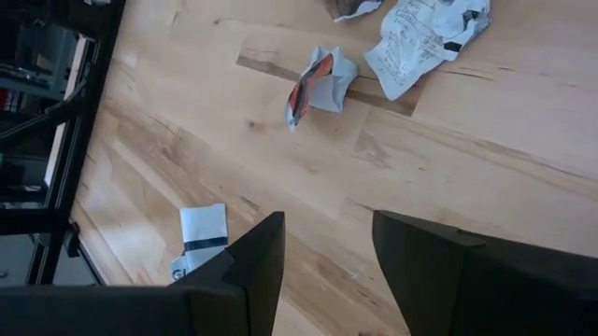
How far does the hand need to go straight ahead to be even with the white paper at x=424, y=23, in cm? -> Close to 12.3 centimetres.
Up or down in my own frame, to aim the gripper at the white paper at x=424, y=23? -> Move the gripper up.
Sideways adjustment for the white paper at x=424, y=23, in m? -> Looks like 0.071 metres to the right.
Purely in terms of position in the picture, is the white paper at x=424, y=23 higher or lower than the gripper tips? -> The white paper at x=424, y=23 is higher in the picture.
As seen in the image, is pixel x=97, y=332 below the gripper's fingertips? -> Yes.
